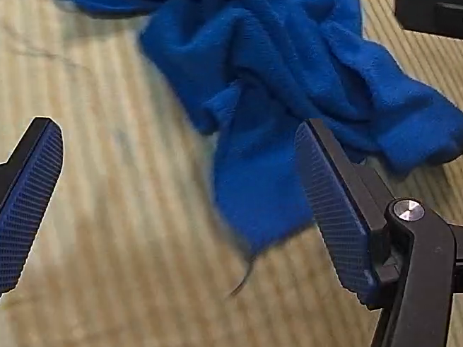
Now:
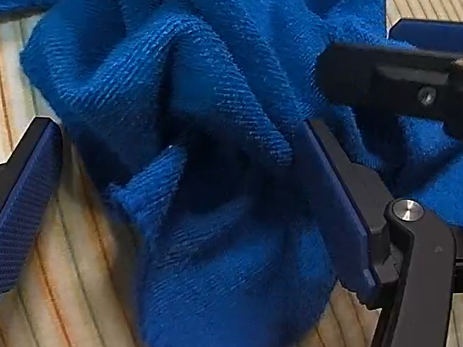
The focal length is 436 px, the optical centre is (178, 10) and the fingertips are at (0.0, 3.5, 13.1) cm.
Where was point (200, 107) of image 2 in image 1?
[249, 63]
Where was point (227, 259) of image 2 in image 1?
[266, 158]
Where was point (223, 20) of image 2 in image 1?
[262, 15]
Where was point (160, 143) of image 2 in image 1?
[225, 83]
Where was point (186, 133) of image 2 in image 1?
[240, 79]
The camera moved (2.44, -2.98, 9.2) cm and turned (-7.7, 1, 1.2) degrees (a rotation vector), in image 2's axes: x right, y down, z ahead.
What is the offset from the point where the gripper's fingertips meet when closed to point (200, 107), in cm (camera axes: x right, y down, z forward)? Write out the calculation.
Same point in image 1: (249, 63)
Lens distortion: small
Without the rotation = (249, 63) rotated by (7.7, -1, -1.2) degrees = (241, 3)
Disparity in y = 3 - 107 = -104 px
Pixels from centre = 3 - 10 = -7 px
Depth = (focal length * move down - pixels from centre * move ahead) / disparity = (436 * (-2.98) - (-7) * 9.2) / (-104) = (-1299.28 - (-64.4)) / (-104) = -1234.88 / (-104) = 11.9 cm
Right of the camera = (x - centre x) * depth / focal length = (200 - 178) * 11.9 / 436 = 0.6 cm
Down from the camera = (y - centre y) * depth / focal length = (107 - 10) * 11.9 / 436 = 2.6 cm
From the fingertips = (right, down, depth) - fingertips = (0.6, 2.6, 11.9) - (0.0, 3.5, 13.1) = (0.6, -0.9, -1.2) cm
Between the fingers? maybe
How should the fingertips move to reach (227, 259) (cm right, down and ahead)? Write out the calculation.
Same point in image 1: (266, 158)
Lens distortion: too large to triangulate
Estimated depth: about 11.2 cm
Right of the camera: about 1.4 cm
Down from the camera: about 7.3 cm
From the fingertips = (right, down, depth) - fingertips = (1.4, 7.3, 11.2) - (0.0, 3.5, 13.1) = (1.4, 3.8, -1.9) cm
Between the fingers? no
